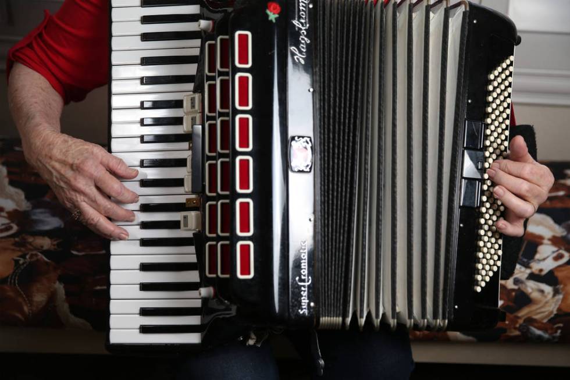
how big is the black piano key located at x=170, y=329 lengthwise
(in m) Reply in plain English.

Around 0.093 m, longest side.

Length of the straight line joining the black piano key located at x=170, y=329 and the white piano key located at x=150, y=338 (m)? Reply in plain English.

Roughly 0.031 m in a straight line.

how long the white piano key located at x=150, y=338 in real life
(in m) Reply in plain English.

About 0.132 m, I think.

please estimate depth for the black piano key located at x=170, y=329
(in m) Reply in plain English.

Around 1.061 m.

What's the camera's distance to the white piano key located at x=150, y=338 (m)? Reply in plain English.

It's roughly 1.061 m from the lens.

